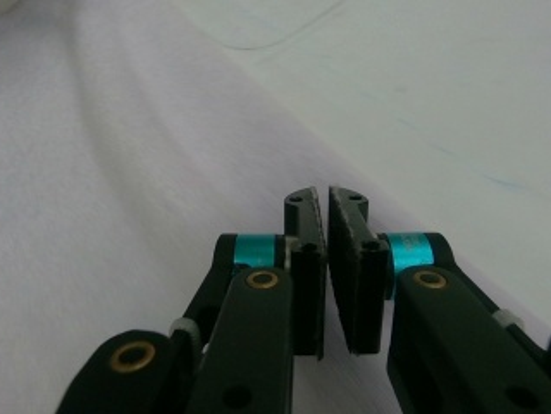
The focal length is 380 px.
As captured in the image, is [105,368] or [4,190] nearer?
[105,368]

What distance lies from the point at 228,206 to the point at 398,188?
6.3 cm

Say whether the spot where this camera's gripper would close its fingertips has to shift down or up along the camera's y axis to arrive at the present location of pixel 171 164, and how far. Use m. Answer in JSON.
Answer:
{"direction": "up", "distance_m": 0.024}

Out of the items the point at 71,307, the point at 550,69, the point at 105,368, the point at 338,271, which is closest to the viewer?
the point at 105,368

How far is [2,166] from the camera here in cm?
16.3

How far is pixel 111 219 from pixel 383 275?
110 millimetres

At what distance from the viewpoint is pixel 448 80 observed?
0.156 metres

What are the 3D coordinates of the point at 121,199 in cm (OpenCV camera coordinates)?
(-6.0, -0.3, 14.8)

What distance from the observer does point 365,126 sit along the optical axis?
0.150 metres

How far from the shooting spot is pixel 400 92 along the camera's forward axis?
15.6 centimetres

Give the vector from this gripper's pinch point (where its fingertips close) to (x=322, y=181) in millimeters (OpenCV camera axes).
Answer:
(7, -16, 29)

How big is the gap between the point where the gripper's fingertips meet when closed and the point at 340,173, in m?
0.038

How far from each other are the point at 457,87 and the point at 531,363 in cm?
13.4

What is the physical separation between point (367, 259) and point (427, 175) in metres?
0.077

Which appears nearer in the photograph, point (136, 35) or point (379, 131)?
point (379, 131)

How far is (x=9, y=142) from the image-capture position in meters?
0.169

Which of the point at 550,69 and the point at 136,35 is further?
the point at 136,35

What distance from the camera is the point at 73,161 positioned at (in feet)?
0.523

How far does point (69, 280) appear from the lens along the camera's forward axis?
0.445ft

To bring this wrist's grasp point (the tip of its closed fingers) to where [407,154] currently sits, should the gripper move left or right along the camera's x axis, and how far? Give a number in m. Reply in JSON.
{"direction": "right", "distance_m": 0.039}

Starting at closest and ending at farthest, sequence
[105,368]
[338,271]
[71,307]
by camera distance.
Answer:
[105,368] < [338,271] < [71,307]

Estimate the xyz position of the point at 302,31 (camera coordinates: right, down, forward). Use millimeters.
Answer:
(13, -84, 179)

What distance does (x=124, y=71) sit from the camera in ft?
0.592

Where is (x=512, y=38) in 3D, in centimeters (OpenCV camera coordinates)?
(10.5, -7.4, 16.2)

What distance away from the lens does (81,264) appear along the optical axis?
0.138 metres

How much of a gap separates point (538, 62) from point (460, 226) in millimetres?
87
